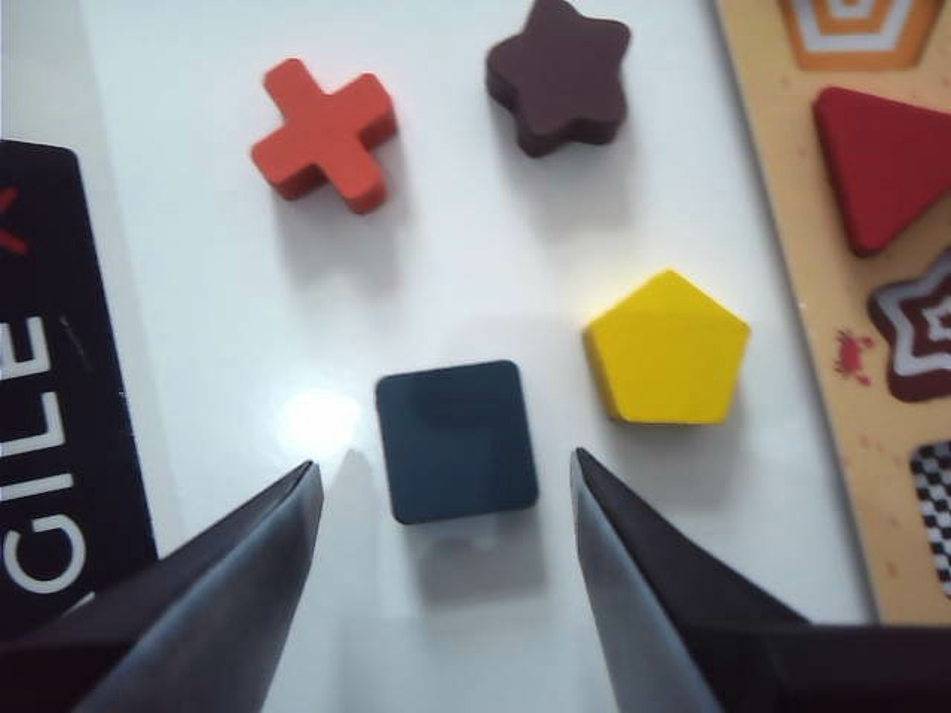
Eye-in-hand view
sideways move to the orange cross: left: 0.03 m
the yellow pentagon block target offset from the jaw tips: right: 0.05 m, up: 0.02 m, forward: 0.02 m
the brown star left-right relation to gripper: right
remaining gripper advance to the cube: 0.01 m
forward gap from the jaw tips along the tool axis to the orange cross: 0.04 m
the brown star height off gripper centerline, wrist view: up: 0.07 m
